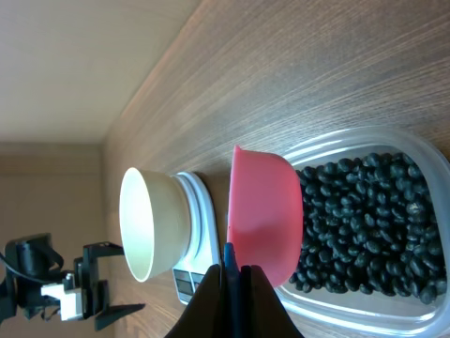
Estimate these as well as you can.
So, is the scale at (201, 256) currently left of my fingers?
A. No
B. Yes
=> B
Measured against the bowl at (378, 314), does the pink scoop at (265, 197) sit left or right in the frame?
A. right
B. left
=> B
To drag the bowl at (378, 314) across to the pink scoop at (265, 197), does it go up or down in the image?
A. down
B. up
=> B
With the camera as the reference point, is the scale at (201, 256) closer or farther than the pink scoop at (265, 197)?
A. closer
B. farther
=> B
